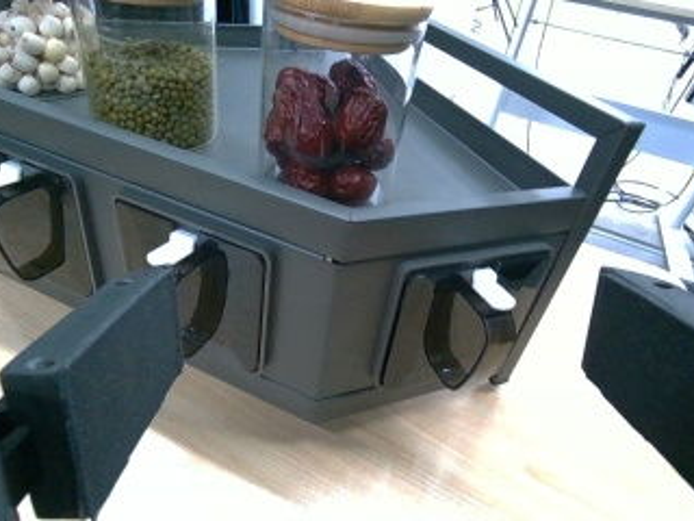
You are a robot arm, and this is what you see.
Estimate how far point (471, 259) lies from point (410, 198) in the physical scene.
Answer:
4.6 centimeters
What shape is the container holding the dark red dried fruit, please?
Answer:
It is a cylinder.
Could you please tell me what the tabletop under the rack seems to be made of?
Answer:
The tabletop seems to be made of light-coloured wood.
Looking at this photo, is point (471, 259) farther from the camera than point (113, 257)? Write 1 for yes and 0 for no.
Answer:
0
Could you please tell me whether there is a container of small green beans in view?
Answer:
Yes, a clear container of small green beans is in view.
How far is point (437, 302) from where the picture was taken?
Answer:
21.7 centimeters
